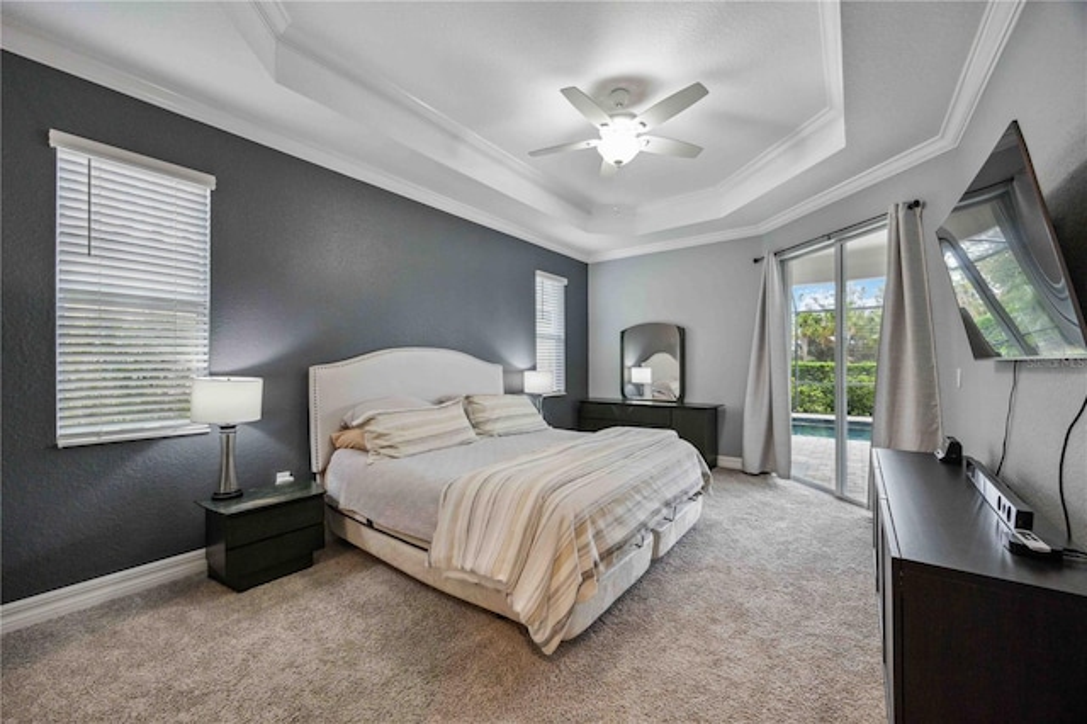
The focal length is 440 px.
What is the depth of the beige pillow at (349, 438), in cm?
307.4
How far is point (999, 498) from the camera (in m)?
1.479
